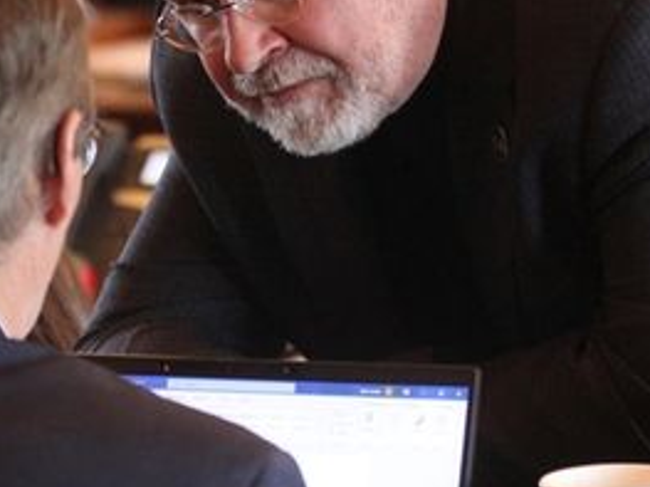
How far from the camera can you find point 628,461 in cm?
454

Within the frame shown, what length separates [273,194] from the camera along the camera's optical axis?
496 centimetres

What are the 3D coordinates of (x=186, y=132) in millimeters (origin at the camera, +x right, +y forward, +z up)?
(-111, 5058, 89)

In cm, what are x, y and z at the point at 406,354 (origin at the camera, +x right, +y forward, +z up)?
(6, 502, -9)

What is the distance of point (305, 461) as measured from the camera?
13.4 ft

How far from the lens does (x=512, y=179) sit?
4.69 meters

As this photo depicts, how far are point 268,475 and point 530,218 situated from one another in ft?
4.77

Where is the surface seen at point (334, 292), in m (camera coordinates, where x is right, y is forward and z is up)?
(0.01, 5.02, -0.04)

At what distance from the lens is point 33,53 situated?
3351 millimetres

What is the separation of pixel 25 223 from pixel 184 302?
5.17 ft

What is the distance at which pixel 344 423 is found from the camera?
160 inches

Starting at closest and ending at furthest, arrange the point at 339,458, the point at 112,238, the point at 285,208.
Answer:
the point at 339,458 → the point at 285,208 → the point at 112,238

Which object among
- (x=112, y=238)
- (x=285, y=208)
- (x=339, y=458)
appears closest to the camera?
(x=339, y=458)

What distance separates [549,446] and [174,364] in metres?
0.45

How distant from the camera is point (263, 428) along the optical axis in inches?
161

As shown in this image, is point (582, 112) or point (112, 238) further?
point (112, 238)

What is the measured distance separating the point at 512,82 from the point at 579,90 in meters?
0.13

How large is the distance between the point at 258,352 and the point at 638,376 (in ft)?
2.33

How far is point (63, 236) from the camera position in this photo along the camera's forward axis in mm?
3590

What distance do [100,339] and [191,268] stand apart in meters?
0.14

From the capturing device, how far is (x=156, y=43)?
16.6 feet

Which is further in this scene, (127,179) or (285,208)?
(127,179)
